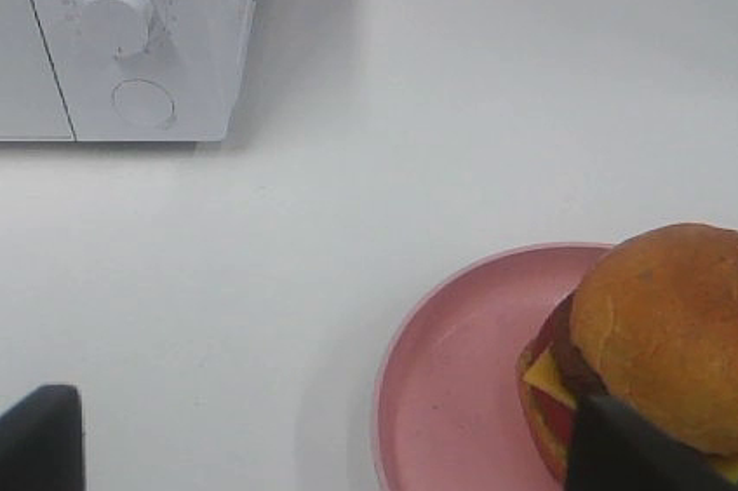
Side of the burger with respect to the end effector: left or right? Right
depth of the burger 317 mm
